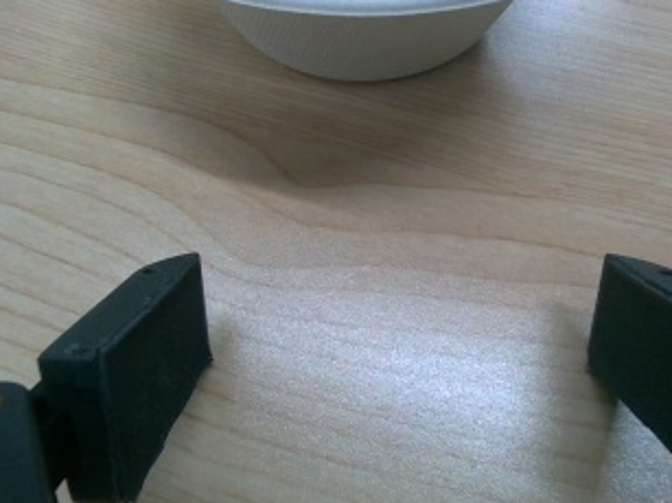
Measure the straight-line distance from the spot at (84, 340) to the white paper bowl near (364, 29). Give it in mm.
81 millimetres
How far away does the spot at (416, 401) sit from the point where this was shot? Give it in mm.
97 millimetres
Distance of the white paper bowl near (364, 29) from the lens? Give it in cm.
10.2 centimetres
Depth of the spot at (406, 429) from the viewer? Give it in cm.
9.4 centimetres
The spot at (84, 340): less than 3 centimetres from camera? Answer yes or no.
no
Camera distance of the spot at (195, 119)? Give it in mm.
136 millimetres
